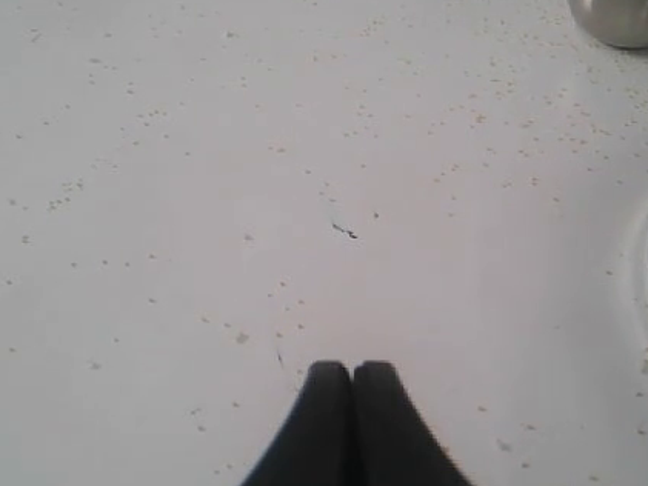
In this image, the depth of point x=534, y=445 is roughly 255 mm.
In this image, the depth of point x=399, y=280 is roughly 310 mm.
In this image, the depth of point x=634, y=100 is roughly 381 mm.
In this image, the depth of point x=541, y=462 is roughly 252 mm.
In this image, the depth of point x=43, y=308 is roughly 312 mm.
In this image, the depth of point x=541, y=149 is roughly 360 mm.
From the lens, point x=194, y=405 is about 276 mm away.
